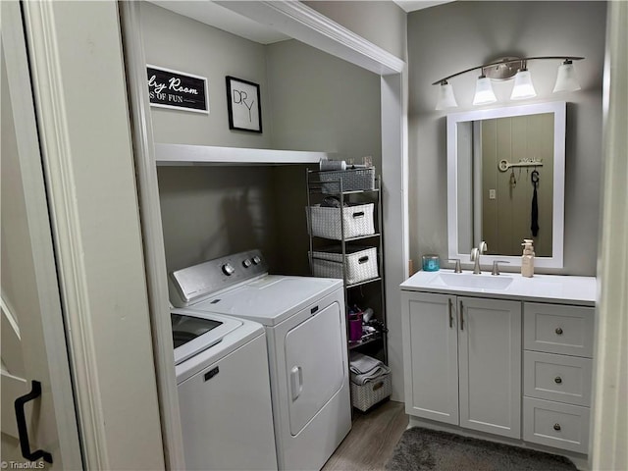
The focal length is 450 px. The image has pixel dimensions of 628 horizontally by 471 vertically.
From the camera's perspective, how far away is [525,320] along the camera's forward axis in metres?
2.29

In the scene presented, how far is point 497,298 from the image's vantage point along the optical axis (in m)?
2.33

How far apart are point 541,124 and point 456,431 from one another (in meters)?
1.83

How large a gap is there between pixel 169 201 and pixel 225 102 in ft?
2.72

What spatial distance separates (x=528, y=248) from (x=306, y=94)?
1773 mm

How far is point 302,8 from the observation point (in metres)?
1.74

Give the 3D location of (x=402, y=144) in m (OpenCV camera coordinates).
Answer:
(0.56, -0.57, 2.82)

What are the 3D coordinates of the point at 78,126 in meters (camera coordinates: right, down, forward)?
(-0.51, -0.24, 0.97)

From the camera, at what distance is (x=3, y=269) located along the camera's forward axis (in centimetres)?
112

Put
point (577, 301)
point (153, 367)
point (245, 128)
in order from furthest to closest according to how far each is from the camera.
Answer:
point (245, 128), point (577, 301), point (153, 367)

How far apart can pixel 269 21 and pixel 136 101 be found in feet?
2.60

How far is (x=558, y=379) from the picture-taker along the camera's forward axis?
2.25m

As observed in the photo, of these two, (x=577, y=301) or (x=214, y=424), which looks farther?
(x=577, y=301)

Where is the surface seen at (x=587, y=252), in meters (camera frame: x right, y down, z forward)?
(1.54, 0.10, 2.52)

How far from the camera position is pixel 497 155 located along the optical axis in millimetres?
2703

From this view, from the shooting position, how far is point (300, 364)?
2.18 m

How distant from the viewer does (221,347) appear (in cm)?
172

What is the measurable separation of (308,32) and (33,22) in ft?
3.87

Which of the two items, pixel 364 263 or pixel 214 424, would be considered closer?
pixel 214 424

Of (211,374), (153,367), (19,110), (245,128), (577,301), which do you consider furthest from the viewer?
(245,128)

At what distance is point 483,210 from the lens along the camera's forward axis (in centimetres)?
279

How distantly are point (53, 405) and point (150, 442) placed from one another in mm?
261

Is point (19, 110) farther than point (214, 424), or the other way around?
point (214, 424)
